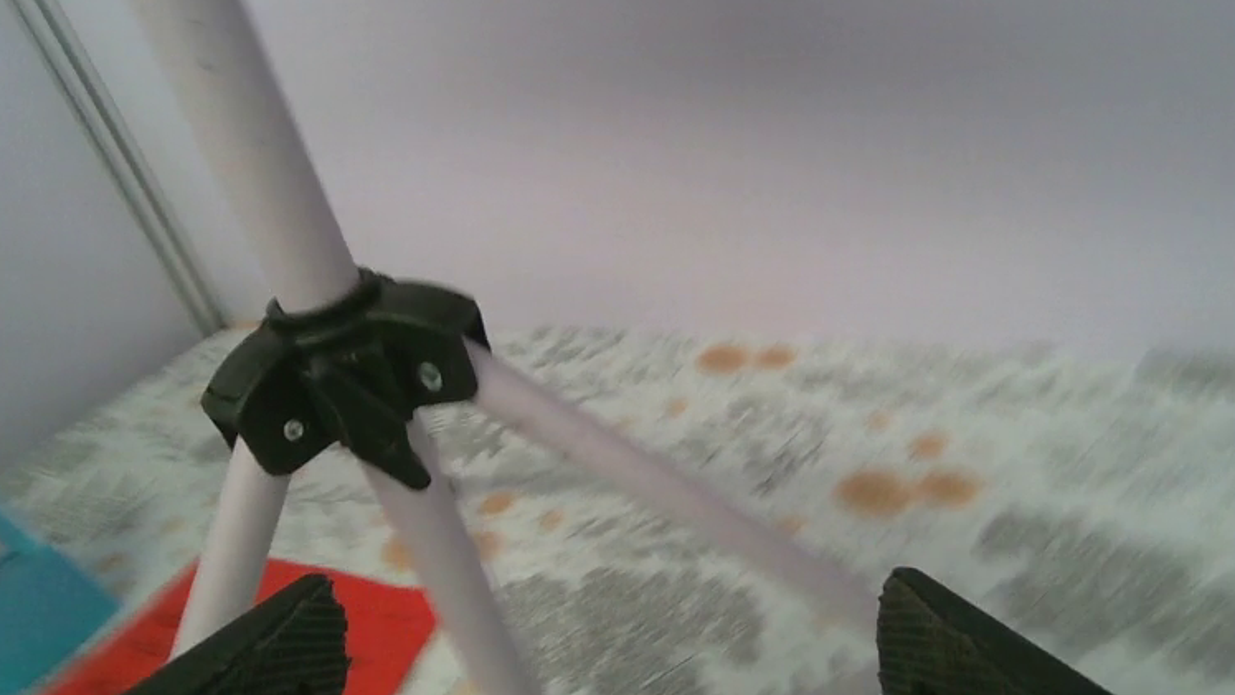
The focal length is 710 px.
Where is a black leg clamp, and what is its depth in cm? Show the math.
Location: (324, 383)
Edges: (233, 351), (449, 402)
Size in pixels = sqrt((449 - 233)**2 + (402 - 351)**2) = 222 px
Real size ~ 4.8 cm
Distance = focal length * real size / size in pixels = 710 * 4.8 / 222 = 15.4 cm
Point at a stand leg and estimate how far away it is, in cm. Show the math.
Location: (251, 496)
Edges: (203, 548), (263, 566)
Size in pixels = sqrt((263 - 203)**2 + (566 - 548)**2) = 63 px
Real size ~ 1.3 cm
Distance = focal length * real size / size in pixels = 710 * 1.3 / 63 = 14.7 cm
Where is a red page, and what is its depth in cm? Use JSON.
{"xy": [387, 608], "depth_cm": 40.9}
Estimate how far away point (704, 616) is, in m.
0.362
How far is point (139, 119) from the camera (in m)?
0.737
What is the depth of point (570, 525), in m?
0.440
